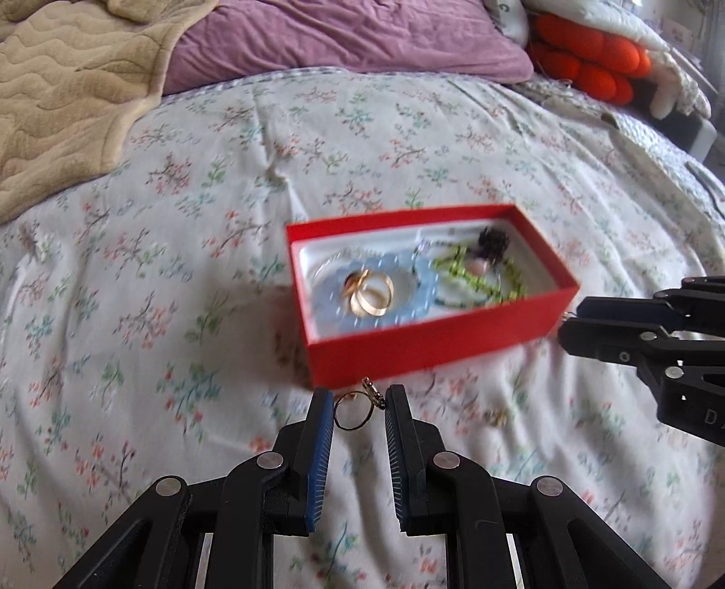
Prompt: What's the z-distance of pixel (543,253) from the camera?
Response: The camera is 21.7 centimetres from pixel (543,253).

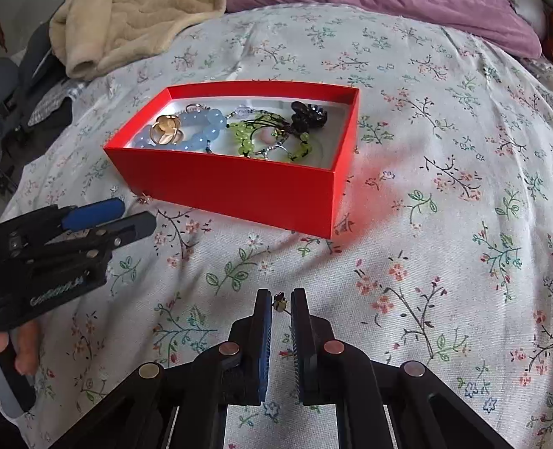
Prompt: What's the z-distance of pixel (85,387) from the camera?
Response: The camera is 11.4 centimetres from pixel (85,387).

